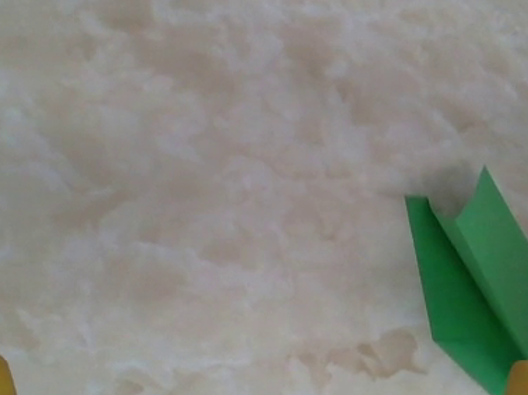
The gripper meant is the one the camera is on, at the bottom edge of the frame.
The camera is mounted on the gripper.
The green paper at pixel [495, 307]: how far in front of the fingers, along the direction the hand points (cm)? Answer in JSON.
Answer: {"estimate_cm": 18.1}
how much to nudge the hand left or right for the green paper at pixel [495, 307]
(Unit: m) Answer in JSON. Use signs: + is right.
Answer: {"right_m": 0.135}
